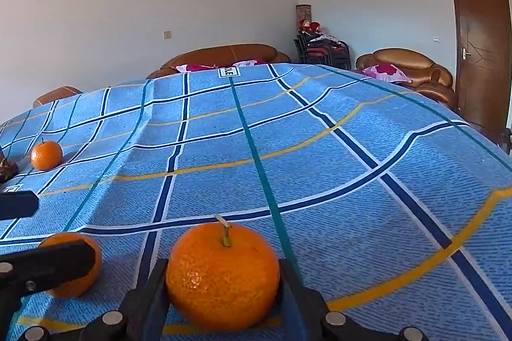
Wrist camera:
The distance between the lens and the table located at (351,179) is 16.9 centimetres.
Width-wise, the stemmed orange located at (224,277) comes in at 4.4 centimetres.
As far as I can tell, the stemmed orange located at (224,277) is 9.0 centimetres from the camera.
